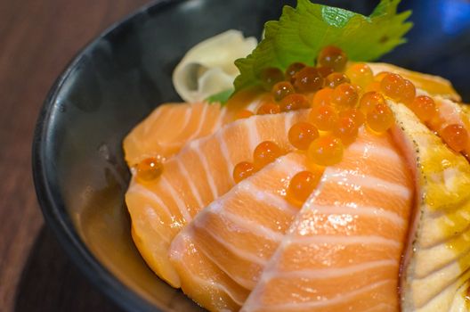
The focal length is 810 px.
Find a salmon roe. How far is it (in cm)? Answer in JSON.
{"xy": [303, 186], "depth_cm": 15.7}
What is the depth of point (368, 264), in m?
0.155
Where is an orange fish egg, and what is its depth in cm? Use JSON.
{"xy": [326, 151], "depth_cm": 15.9}
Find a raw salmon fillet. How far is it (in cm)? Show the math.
Location: (197, 184)
Edge pixels: (134, 241), (307, 110)
Size in pixels = sqrt((307 - 134)^2 + (241 - 110)^2) = 217 px
True size ≈ 4.8 cm
Depth = focal length * true size / size in pixels = 810 * 4.8 / 217 = 17.9 cm
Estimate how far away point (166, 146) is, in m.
0.197
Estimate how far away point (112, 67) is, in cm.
20.2
